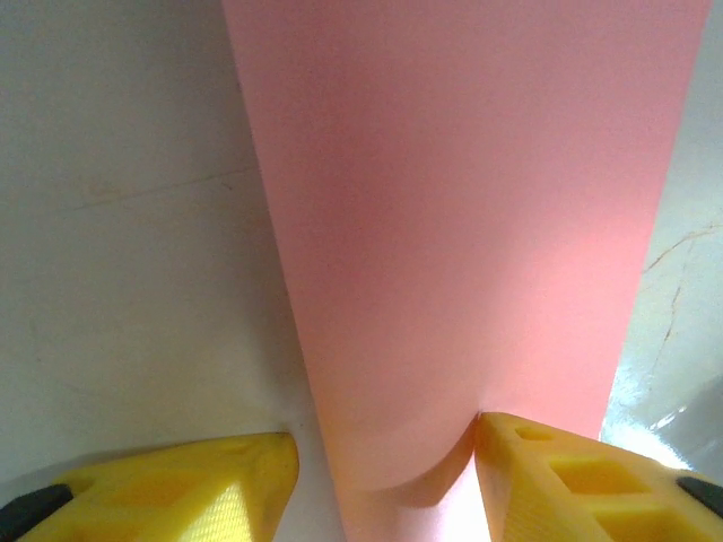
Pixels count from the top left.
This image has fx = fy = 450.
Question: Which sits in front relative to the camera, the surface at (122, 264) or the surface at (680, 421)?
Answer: The surface at (122, 264) is the nearer one.

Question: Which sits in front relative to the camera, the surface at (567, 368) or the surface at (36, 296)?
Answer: The surface at (36, 296) is the nearer one.

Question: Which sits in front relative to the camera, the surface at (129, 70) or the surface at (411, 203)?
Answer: The surface at (129, 70) is the nearer one.

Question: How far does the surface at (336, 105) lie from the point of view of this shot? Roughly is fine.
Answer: Around 63 millimetres.

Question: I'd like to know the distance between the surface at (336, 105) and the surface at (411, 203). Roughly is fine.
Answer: 21 millimetres

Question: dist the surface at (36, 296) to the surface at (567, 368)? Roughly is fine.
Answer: Approximately 119 millimetres.

